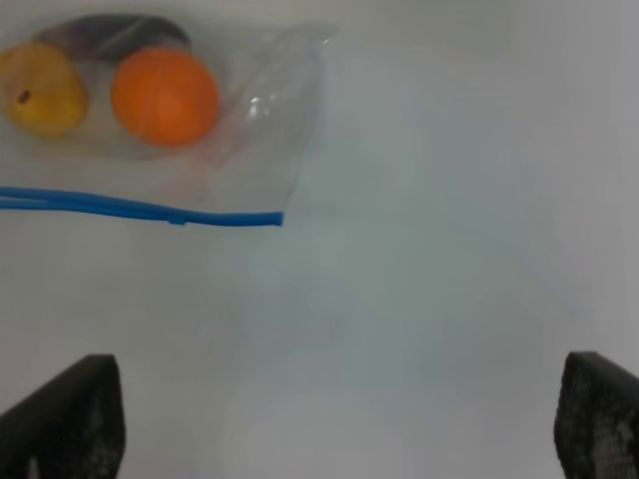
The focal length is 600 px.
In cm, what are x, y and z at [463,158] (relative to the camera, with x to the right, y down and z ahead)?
(10.2, -5.9, 42.0)

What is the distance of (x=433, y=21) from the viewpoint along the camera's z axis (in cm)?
45.3

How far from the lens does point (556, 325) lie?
377mm

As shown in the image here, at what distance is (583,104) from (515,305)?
14.7cm

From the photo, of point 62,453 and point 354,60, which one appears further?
point 354,60

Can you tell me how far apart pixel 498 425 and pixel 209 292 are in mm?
212

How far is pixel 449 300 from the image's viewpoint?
0.395 metres

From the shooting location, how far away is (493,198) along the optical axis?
1.336 feet

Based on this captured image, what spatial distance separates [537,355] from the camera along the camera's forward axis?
0.374 metres

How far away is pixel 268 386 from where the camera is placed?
0.404m

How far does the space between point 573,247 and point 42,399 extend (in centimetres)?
35.7

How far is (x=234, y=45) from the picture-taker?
486mm

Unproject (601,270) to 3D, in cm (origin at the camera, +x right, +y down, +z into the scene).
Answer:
(17.8, 1.7, 38.0)

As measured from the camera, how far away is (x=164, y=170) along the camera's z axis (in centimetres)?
46.8

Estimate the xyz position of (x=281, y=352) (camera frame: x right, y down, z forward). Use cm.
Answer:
(-2.4, 7.4, 40.9)

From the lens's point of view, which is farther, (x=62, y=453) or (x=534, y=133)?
(x=534, y=133)

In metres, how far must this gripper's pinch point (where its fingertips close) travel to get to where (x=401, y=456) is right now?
0.278

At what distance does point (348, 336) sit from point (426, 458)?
3.49 inches

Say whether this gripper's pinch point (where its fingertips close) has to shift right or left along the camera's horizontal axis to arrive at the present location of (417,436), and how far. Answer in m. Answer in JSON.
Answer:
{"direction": "right", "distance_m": 0.058}

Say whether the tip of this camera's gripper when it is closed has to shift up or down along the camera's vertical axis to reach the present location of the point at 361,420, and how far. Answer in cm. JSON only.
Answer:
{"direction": "down", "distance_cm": 8.3}

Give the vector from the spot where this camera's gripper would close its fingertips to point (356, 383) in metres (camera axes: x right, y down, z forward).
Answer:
(0.021, 0.061, 0.273)

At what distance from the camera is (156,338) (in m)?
0.429

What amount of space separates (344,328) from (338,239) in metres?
0.063

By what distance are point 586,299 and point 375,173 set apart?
0.161 metres

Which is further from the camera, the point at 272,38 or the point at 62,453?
the point at 272,38
